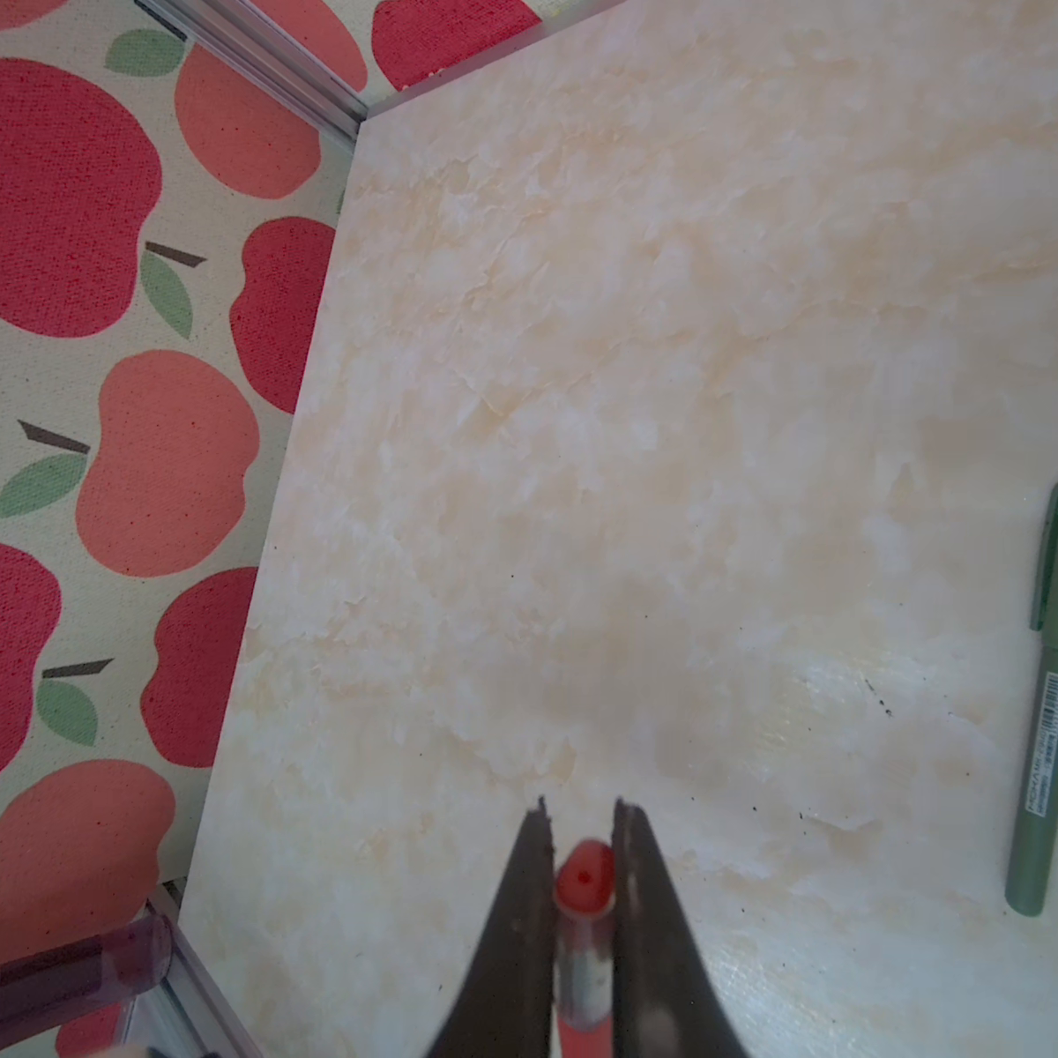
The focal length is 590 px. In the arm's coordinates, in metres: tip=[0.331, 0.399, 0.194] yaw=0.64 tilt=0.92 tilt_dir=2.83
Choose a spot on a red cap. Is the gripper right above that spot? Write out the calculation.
Red cap: at (586, 872)
Spot straight below the gripper: (848, 729)
Gap right in the image ≈ 0.005 m, after correcting for the viewing angle (in raw pixels, the point is left of the landing spot)
Gap up in the image ≈ -0.003 m
Image right, in the arm's axes = (cos(yaw), sin(yaw)) = (cos(0.64), sin(0.64)) = (0.802, 0.597)
Image up, in the arm's axes = (-sin(yaw), cos(yaw)) = (-0.597, 0.802)
Move = gap right · image right + gap up · image up = 0.005 · (0.802, 0.597) + (-0.003) · (-0.597, 0.802) = (0.006, 0.001) m
Goal = tip + move = (0.331, 0.399) + (0.006, 0.001) = (0.337, 0.400) m
Length of the move = √(0.006² + 0.001²) = 0.006 m
Lined up (within 0.02 m)? 0.006 < 0.02, so yes
